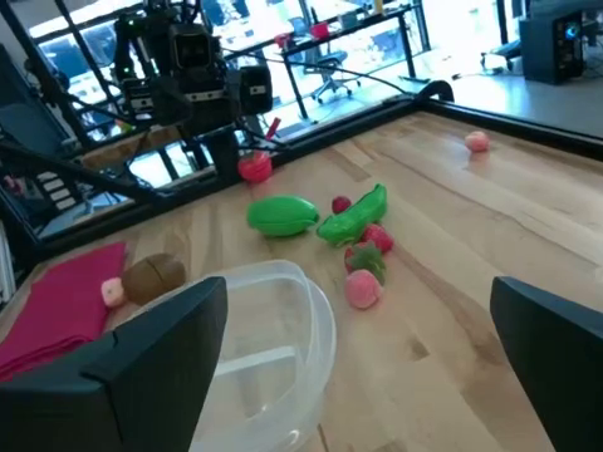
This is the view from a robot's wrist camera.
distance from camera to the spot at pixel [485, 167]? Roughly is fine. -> approx. 19 inches
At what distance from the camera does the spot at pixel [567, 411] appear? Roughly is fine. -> approx. 3 inches
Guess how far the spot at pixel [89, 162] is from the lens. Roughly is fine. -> approx. 66 inches
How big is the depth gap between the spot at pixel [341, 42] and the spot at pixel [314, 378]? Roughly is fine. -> approx. 145 inches
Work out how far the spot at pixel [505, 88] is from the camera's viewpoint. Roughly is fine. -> approx. 133 inches
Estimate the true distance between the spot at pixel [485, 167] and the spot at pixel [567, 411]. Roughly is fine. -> approx. 18 inches
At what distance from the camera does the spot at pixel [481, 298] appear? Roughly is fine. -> approx. 12 inches
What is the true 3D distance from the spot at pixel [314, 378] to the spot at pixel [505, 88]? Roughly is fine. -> approx. 149 inches
